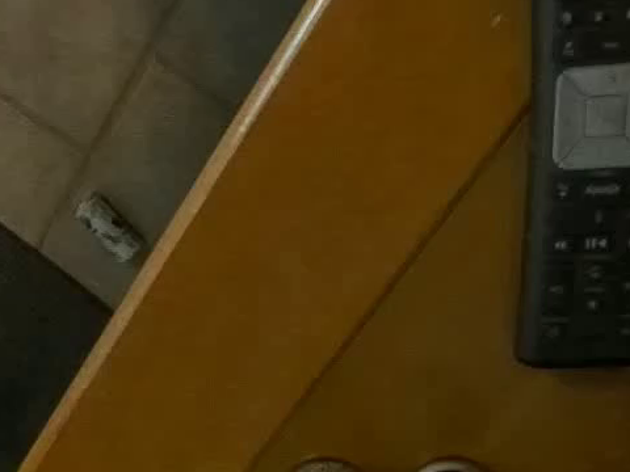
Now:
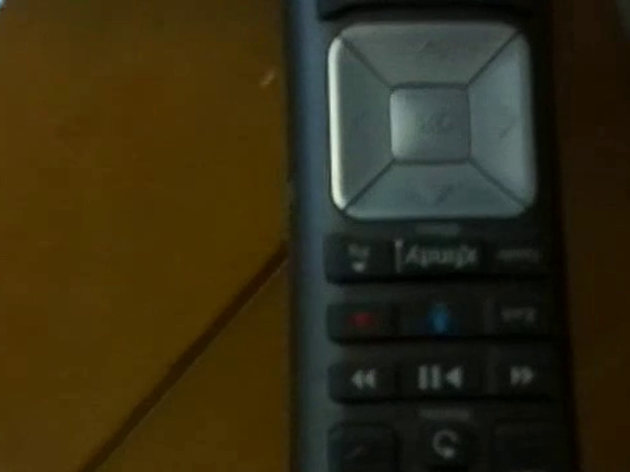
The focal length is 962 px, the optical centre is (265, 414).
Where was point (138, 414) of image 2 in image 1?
[426, 240]
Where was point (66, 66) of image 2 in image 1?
[370, 33]
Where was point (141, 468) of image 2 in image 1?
[429, 273]
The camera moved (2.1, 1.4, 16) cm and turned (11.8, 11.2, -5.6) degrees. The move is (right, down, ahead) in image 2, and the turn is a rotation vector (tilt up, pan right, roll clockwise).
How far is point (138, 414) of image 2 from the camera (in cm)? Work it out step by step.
Match in image 1: (426, 240)
Lens distortion: small
With the camera's turn undone = (426, 240) rotated by (-11.8, -11.2, 5.6) degrees = (241, 448)
Parallax in x = 241 − 138 = 103 px
Pixels from centre = 241 − 265 = -24 px
Depth = (focal length × move right − pixels from centre × move ahead) ÷ parallax = (962 × 2.1 − (-24) × 16) ÷ 103 = (2020.2 − (-384)) ÷ 103 = 2404.2 ÷ 103 = 23.3 cm
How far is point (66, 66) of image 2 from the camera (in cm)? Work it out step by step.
Match in image 1: (370, 33)
Lens distortion: small
With the camera's turn undone = (370, 33) rotated by (-11.8, -11.2, 5.6) degrees = (206, 251)
Parallax in y = 251 − 66 = 185 px
Pixels from centre = 251 − 414 = -163 px
Depth = (focal length × move down − pixels from centre × move ahead) ÷ parallax = (962 × 1.4 − (-163) × 16) ÷ 185 = (1346.8 − (-2608)) ÷ 185 = 3954.8 ÷ 185 = 21.4 cm
